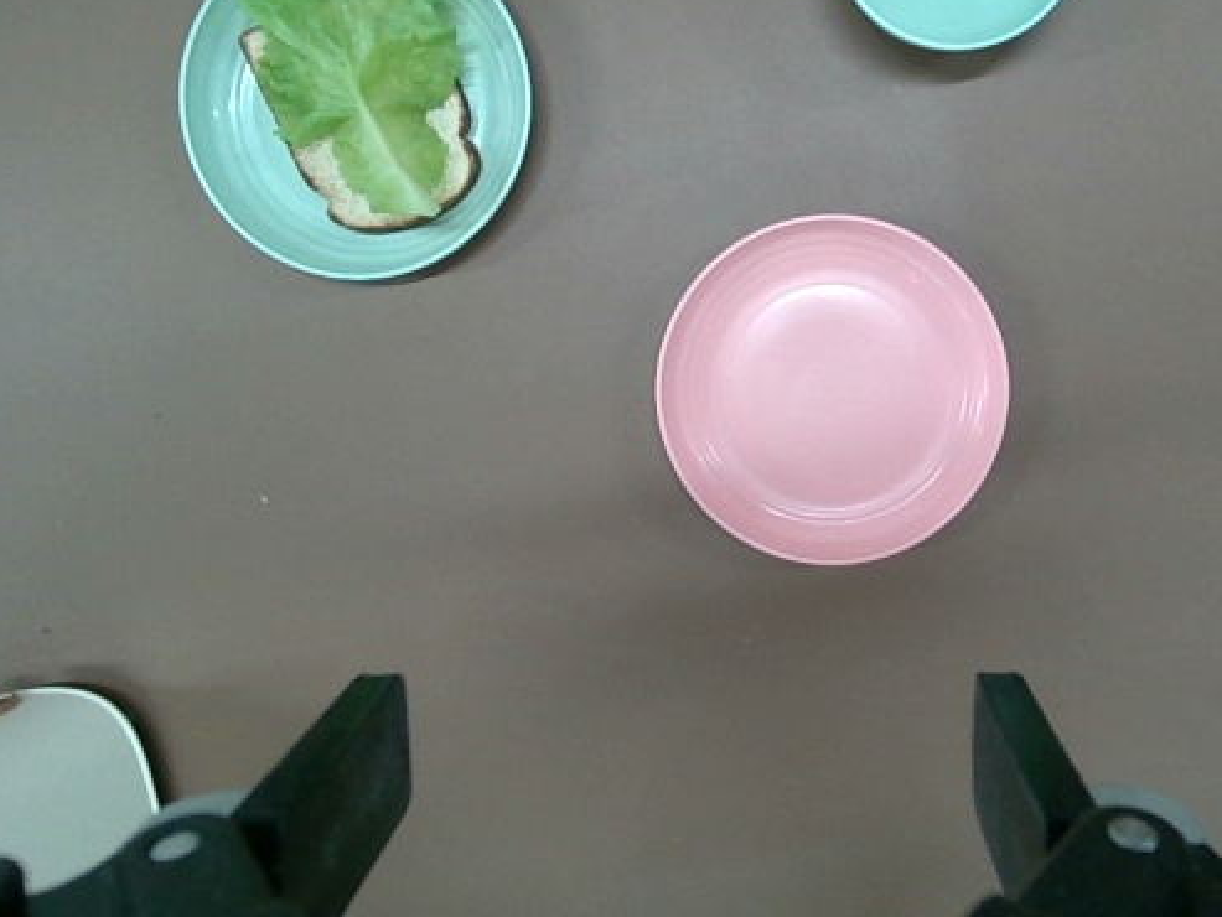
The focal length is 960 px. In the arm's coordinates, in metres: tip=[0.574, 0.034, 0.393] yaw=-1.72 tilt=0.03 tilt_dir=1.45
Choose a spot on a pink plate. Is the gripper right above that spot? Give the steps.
Pink plate: pixel (831, 360)
Spot straight below the gripper: (756, 379)
Offset right in the image ≈ 0.043 m
Offset up in the image ≈ 0.010 m
Image right, in the arm's axes = (cos(yaw), sin(yaw)) = (cos(-1.72), sin(-1.72)) = (-0.149, -0.989)
Image up, in the arm's axes = (-sin(yaw), cos(yaw)) = (0.989, -0.149)
Move = offset right × image right + offset up × image up = 0.043 × (-0.149, -0.989) + 0.010 × (0.989, -0.149) = (0.003, -0.044) m
Goal = tip + move = (0.574, 0.034) + (0.003, -0.044) = (0.577, -0.010) m
Distance to move = √(0.003² + (-0.044)²) = 0.044 m
Lined up (within 0.02 m)? 0.044 ≥ 0.02, so no
